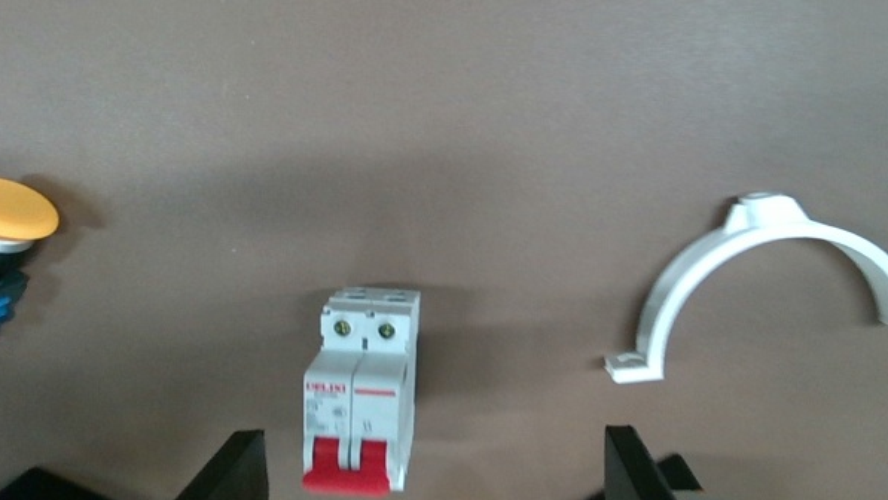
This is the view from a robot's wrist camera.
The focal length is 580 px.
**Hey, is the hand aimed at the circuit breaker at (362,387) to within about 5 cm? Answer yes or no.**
Yes

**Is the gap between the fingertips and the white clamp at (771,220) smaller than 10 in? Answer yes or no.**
Yes

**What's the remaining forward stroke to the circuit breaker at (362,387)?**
Approx. 45 mm

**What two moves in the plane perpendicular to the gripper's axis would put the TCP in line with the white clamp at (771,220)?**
Right: 138 mm, up: 53 mm

